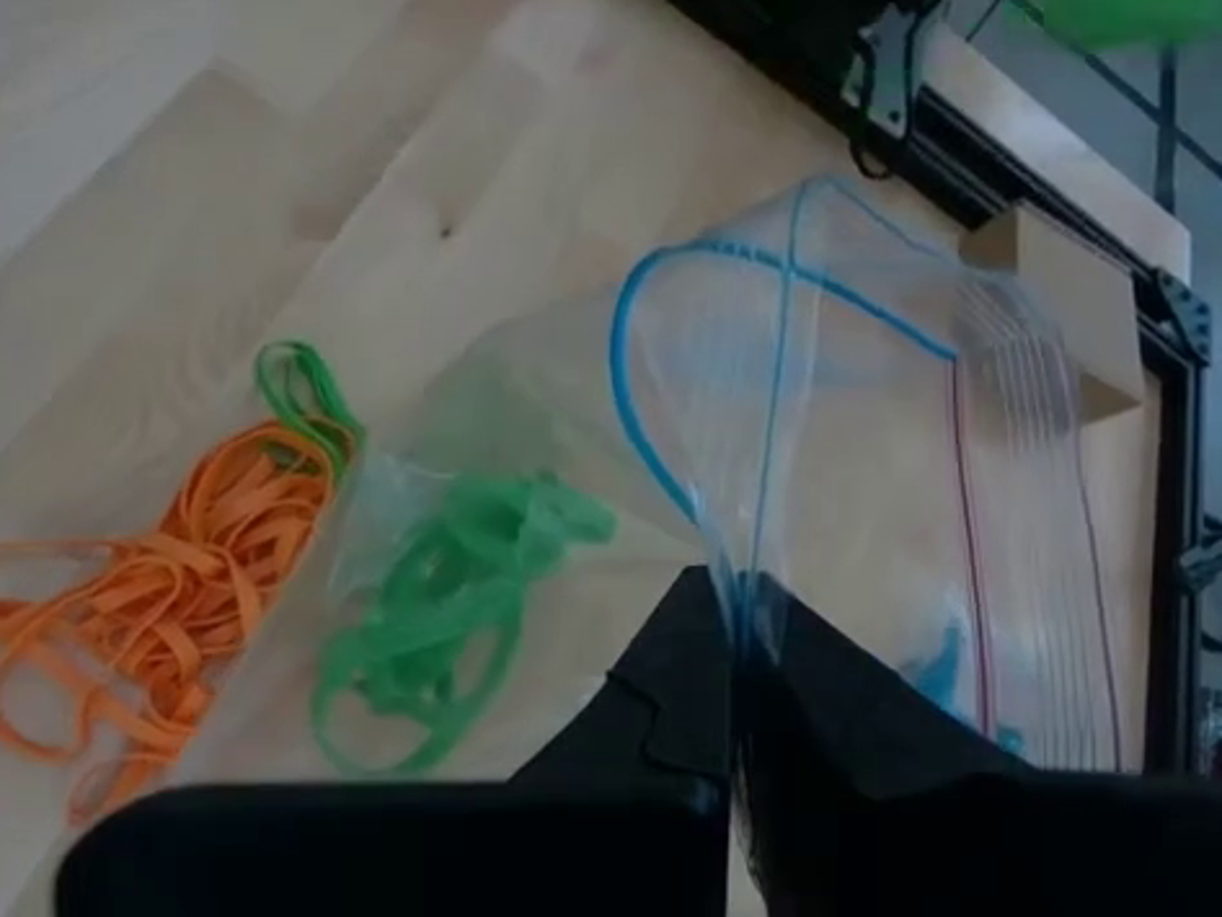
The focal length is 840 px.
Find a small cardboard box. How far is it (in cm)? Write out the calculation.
Location: (1076, 282)
Endpoints: (1007, 212), (1142, 395)
Span in pixels = √((1142 - 1007)² + (395 - 212)²) = 227 px
Physical span ≈ 14.1 cm
Depth = focal length × physical span / span in pixels = 840 × 14.1 / 227 = 52.2 cm
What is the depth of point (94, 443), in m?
0.296
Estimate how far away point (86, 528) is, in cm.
28.6
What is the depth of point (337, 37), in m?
0.402
